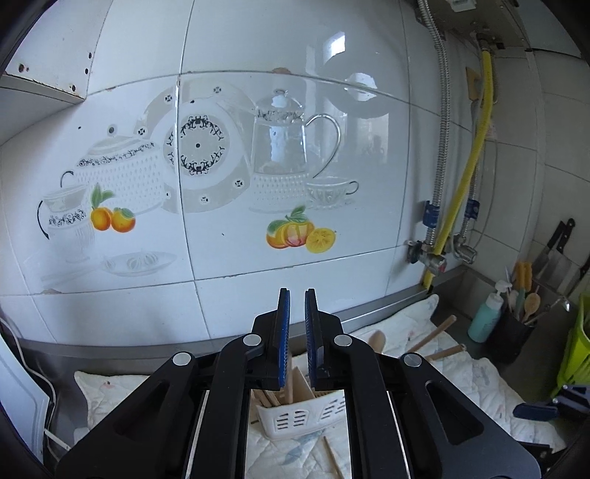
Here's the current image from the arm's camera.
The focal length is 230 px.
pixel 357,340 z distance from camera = 0.079 m
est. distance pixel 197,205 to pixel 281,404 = 0.239 m
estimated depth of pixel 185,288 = 0.267 m
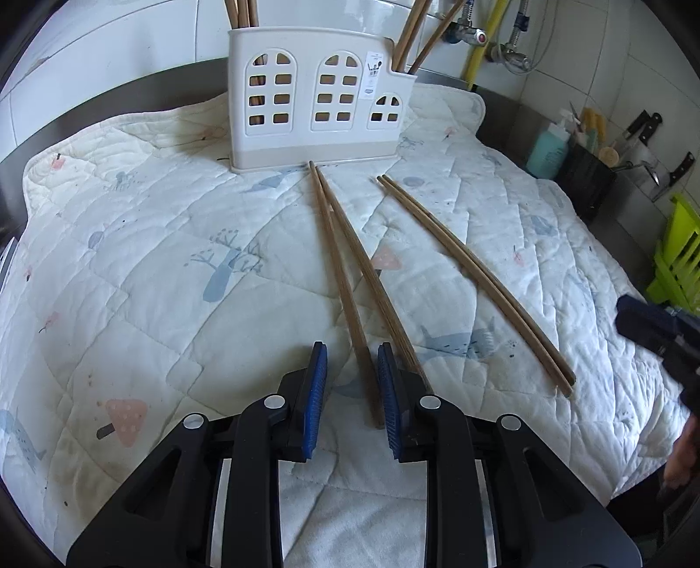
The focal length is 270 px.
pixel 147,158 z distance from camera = 0.239 m
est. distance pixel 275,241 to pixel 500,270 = 0.168 m
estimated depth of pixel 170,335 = 0.117 m
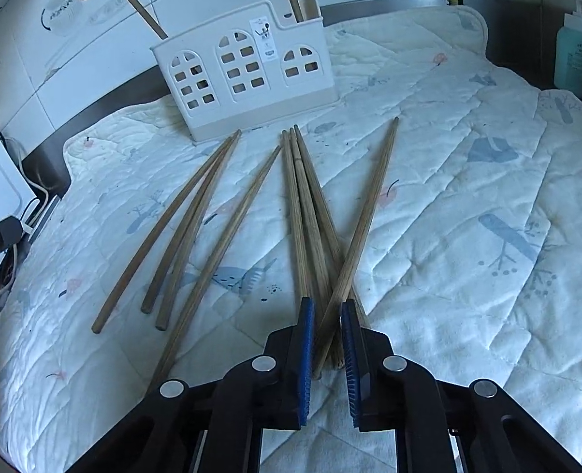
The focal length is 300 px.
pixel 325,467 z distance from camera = 0.093 m
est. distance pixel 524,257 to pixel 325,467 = 0.142 m
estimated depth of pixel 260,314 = 0.156 m
